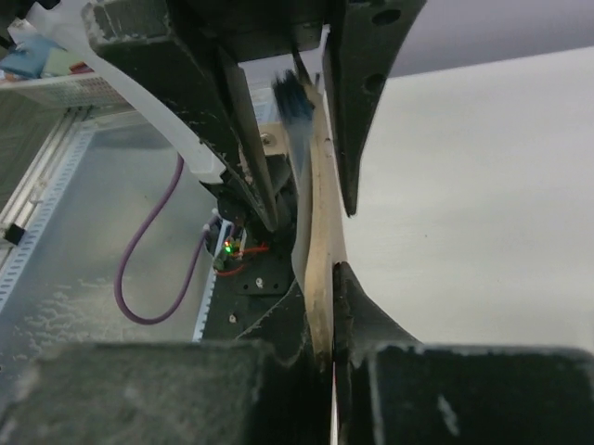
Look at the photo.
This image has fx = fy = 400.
**Estimate, in the real 3D scene, the distance from the point at column 58, row 22 to the point at column 432, row 90.**
477 mm

**At what distance from the camera does the point at column 553, row 222 appear?**
426 mm

**Camera distance of the point at column 209, row 129?**
143 mm

**Please tell me the depth of the point at column 505, row 118 as seen from the camera.**
522 mm

